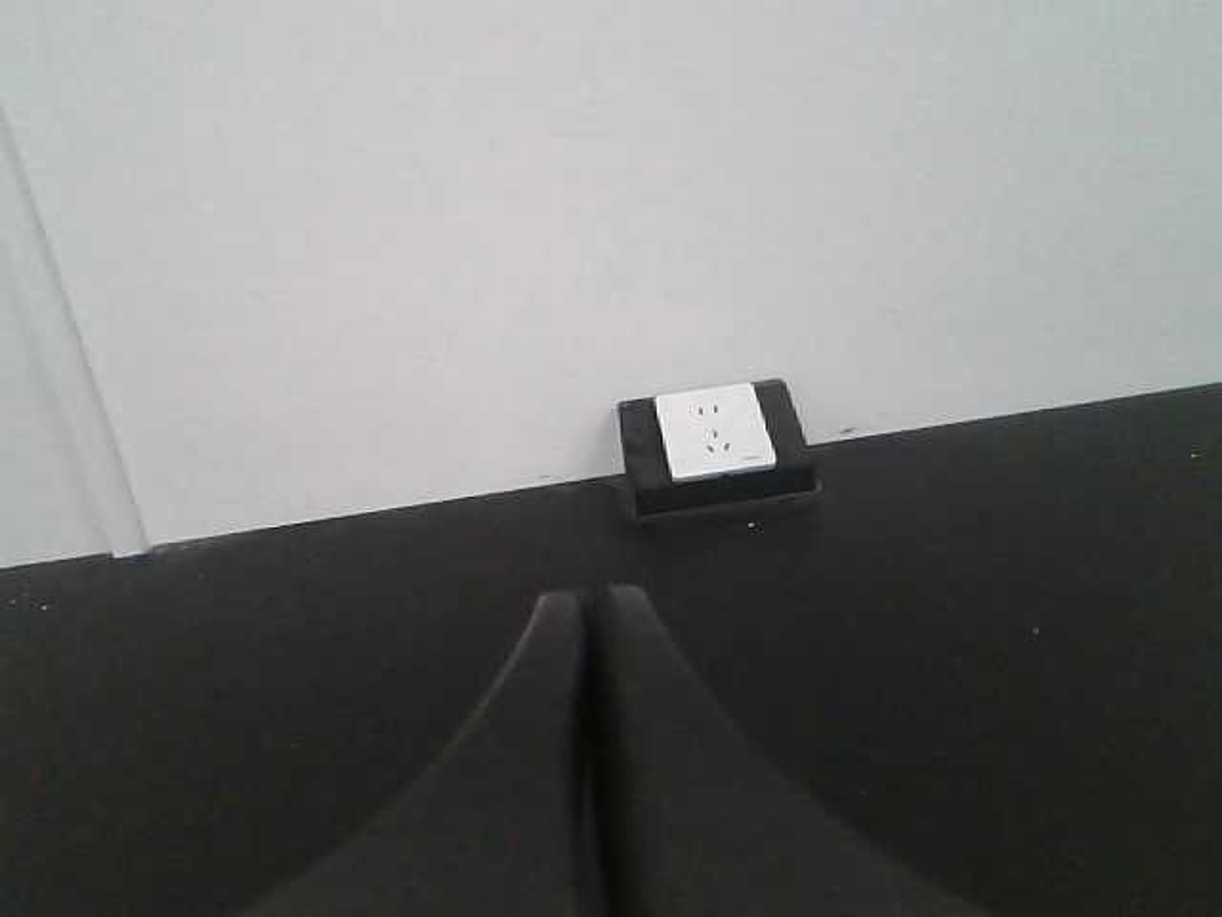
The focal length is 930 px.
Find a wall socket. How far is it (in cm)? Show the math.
Pixel: (715, 430)
Endpoints: (664, 439), (766, 424)
Size in the image = sqrt((766 - 664)^2 + (439 - 424)^2) = 103 px
Real size: about 8.5 cm
Distance = focal length * real size / size in the image = 930 * 8.5 / 103 = 76.7 cm
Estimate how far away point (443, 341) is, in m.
0.77
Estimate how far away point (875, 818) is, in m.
0.43
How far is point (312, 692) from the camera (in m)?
0.58
